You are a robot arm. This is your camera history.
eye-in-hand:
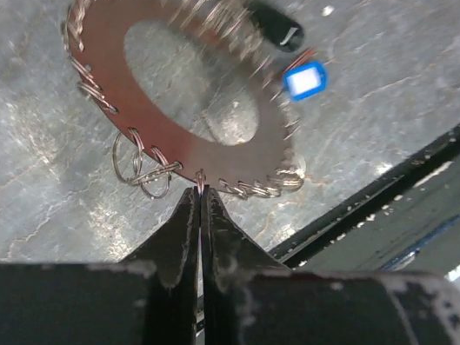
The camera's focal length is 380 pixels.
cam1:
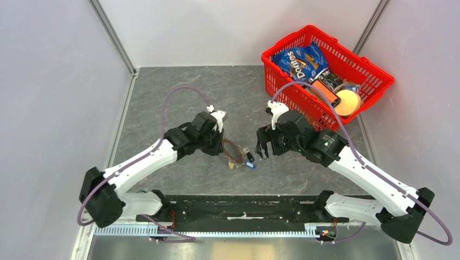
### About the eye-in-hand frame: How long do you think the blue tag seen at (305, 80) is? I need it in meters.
0.034 m

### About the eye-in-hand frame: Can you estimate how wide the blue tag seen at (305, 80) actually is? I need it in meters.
0.024 m

